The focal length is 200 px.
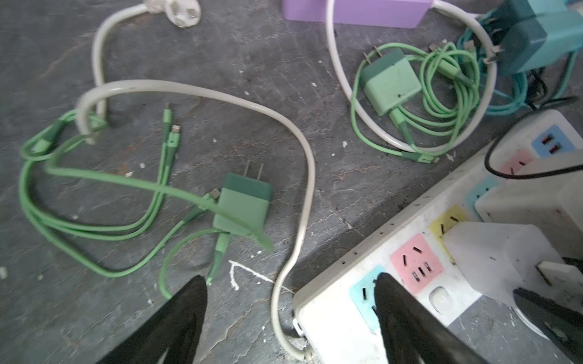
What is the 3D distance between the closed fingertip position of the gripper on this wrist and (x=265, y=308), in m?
0.114

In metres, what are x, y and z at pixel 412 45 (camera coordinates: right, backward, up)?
(0.138, -0.232, 0.135)

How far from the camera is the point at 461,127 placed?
0.706 feet

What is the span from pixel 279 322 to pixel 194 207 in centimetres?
12.3

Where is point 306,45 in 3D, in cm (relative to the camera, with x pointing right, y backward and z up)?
(1.7, -22.7, 13.2)

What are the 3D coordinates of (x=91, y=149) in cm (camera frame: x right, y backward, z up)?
(-19.7, -20.0, 2.1)

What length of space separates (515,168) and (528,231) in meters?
0.096

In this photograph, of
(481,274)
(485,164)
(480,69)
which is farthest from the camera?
(480,69)

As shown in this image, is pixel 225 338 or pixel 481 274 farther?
pixel 225 338

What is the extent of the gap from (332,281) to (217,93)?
0.192 metres

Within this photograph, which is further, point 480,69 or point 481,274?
point 480,69

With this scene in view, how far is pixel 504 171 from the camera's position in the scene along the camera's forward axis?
0.181m

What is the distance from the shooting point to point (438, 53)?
8.18 inches

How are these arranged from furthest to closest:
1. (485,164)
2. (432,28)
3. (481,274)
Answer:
(432,28), (485,164), (481,274)

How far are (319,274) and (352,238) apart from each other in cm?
4.4

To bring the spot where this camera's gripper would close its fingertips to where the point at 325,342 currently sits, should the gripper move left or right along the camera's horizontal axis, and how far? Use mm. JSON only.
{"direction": "right", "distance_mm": 27}

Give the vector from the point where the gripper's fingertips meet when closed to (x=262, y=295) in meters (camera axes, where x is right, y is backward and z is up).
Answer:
(-0.026, -0.092, -0.054)

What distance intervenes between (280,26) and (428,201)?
8.93 inches

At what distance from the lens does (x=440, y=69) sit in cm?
21.2

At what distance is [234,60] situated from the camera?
22.0cm

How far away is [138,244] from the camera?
18.9 cm

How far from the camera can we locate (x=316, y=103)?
0.217 m

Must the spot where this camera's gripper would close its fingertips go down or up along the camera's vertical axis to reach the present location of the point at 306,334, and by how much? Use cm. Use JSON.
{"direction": "down", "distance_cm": 6.5}

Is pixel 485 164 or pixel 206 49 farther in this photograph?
pixel 206 49

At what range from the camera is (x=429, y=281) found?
16.5 cm

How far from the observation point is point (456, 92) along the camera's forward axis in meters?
0.218

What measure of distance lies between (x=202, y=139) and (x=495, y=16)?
0.329 metres
